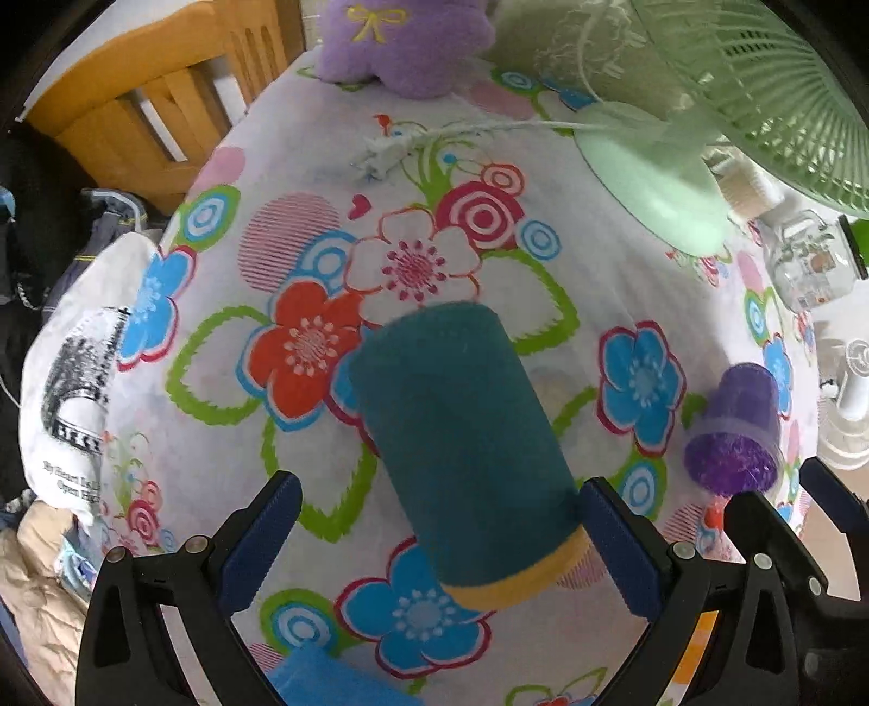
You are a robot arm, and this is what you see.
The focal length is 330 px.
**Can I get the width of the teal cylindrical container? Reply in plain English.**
From the image, the width of the teal cylindrical container is estimated at 2.5 in.

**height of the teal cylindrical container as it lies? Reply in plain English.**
In this pose, the height of the teal cylindrical container is 2.2 in.

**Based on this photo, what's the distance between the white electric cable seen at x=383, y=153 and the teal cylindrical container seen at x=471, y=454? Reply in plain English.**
The Euclidean distance from the white electric cable seen at x=383, y=153 to the teal cylindrical container seen at x=471, y=454 measures 7.0 in.

